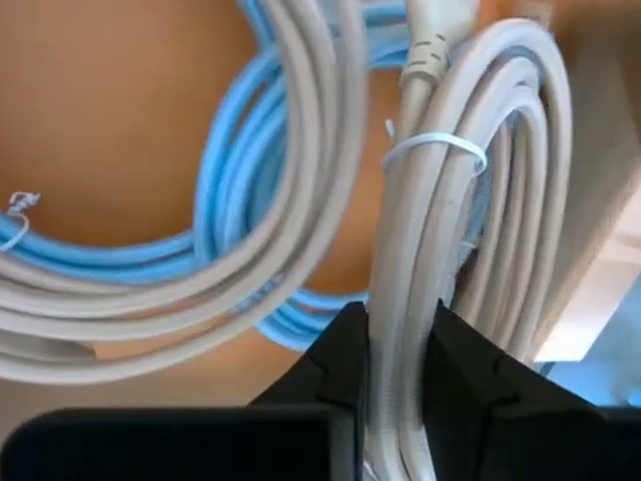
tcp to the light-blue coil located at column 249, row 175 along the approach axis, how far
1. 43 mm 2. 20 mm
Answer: 1
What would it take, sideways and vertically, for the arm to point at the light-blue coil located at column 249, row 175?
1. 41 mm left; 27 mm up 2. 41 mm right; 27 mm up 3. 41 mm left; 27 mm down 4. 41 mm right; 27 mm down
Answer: 1
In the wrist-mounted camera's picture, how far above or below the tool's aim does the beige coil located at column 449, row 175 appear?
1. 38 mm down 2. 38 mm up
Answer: 2
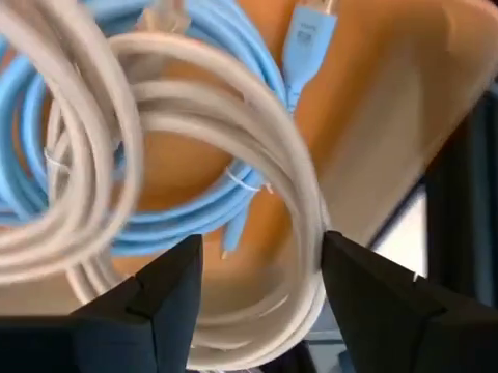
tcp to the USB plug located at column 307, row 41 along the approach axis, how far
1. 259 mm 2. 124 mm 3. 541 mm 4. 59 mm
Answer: 4
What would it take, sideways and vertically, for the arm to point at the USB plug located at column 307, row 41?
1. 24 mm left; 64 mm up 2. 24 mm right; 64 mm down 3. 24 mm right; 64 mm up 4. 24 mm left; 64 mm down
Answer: 3
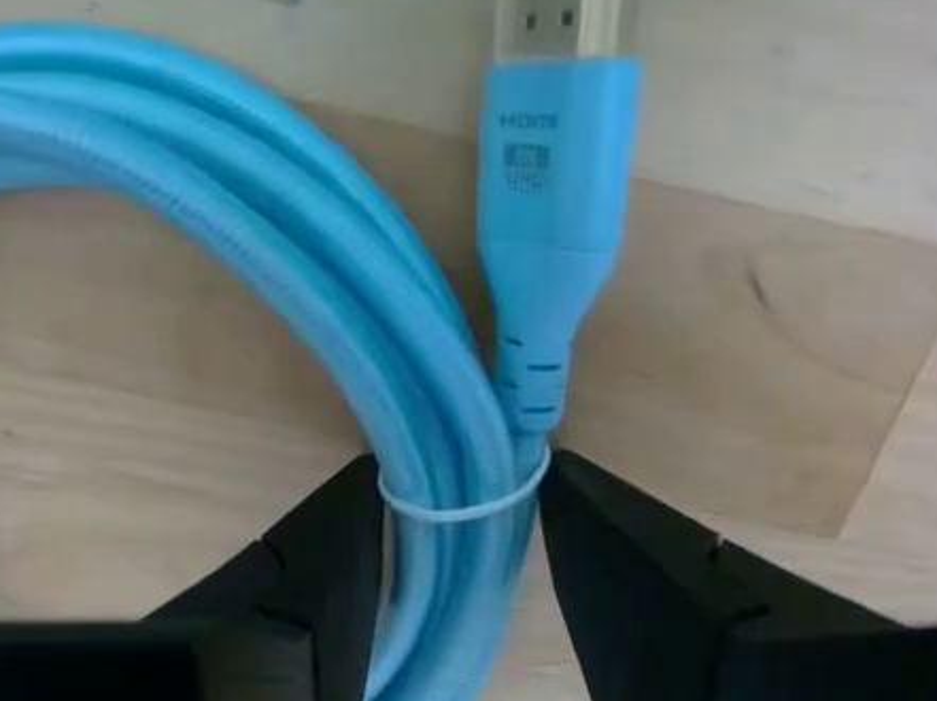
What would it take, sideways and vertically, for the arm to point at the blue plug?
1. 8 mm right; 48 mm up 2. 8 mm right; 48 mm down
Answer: 1
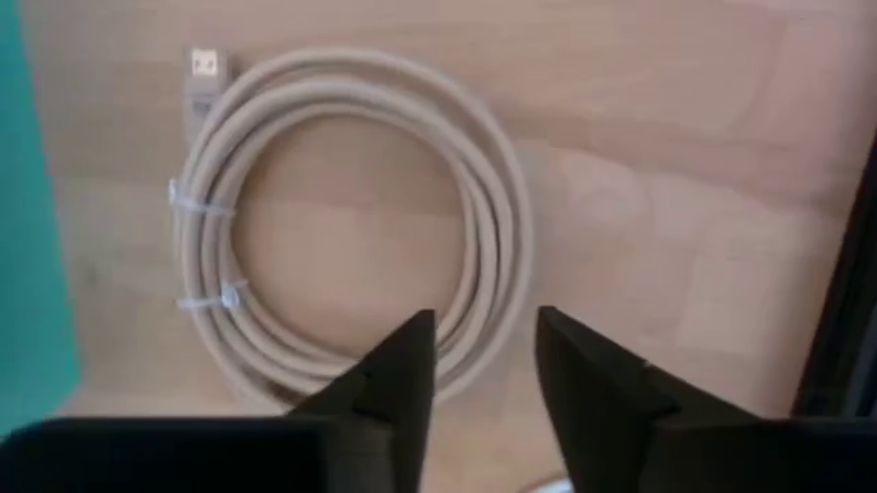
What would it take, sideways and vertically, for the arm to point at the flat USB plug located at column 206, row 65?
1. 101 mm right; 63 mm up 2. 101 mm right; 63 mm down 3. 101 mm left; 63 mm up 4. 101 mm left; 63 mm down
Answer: 3
